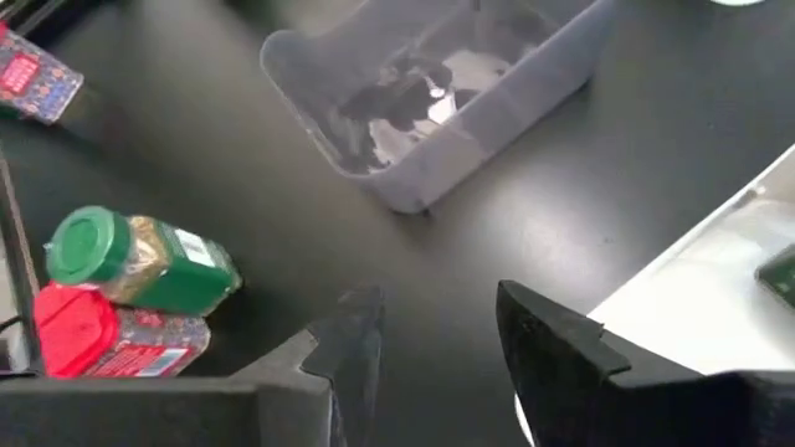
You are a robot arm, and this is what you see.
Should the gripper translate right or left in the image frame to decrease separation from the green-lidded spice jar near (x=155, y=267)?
left

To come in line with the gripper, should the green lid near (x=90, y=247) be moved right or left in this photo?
right

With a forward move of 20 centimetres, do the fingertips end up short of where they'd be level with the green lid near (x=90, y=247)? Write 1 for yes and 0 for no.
0

